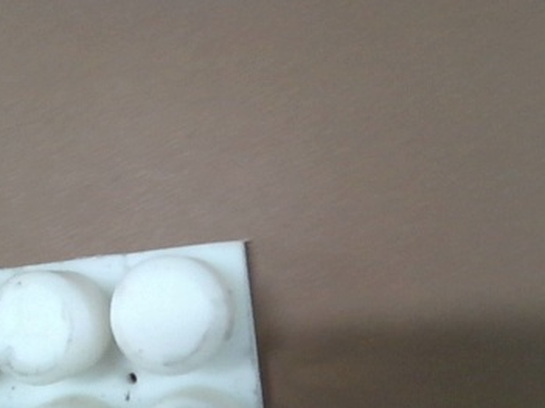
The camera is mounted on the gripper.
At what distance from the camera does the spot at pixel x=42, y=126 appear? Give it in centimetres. Approximately 15.9 cm
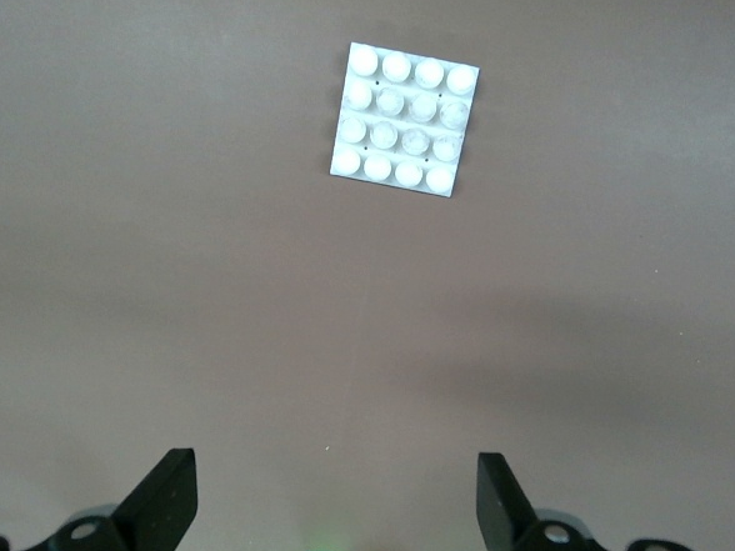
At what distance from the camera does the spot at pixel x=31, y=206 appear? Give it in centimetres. Approximately 53.2 cm
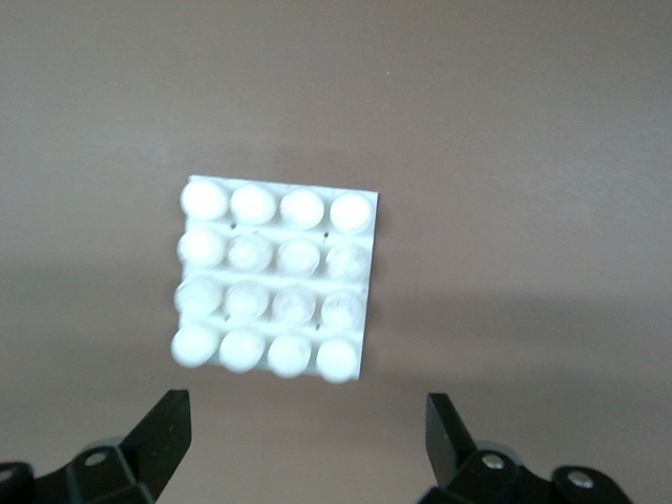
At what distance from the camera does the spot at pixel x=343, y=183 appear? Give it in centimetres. Approximately 27.6 cm
